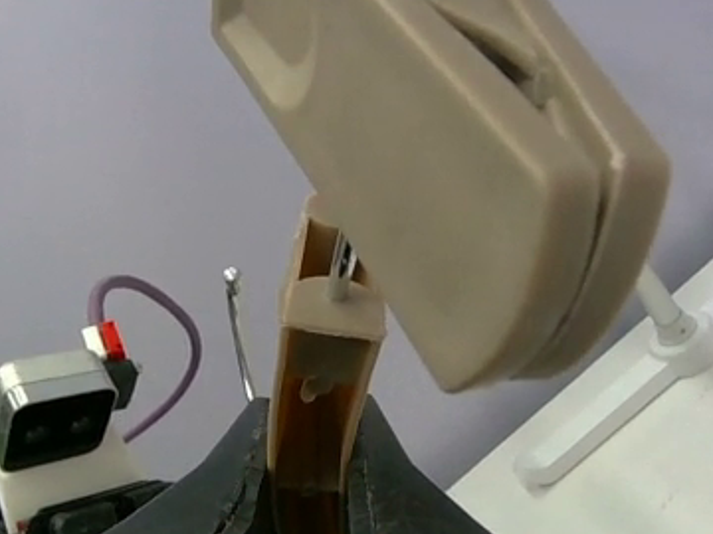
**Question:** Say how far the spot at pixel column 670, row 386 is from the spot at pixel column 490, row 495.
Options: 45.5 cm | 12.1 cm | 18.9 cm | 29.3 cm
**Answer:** 18.9 cm

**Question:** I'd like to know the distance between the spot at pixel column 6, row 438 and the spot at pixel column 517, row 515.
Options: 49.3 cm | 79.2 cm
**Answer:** 49.3 cm

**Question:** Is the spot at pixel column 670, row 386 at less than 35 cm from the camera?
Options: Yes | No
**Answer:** No

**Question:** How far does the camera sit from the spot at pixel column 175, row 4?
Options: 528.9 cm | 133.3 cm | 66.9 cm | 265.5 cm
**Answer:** 66.9 cm

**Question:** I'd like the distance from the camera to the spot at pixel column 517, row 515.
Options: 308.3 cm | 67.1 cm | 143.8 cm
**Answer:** 67.1 cm

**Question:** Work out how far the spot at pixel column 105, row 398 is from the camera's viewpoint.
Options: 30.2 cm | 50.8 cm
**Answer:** 30.2 cm

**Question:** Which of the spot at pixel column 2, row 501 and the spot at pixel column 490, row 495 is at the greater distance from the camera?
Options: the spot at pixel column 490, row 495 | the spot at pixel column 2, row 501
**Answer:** the spot at pixel column 490, row 495

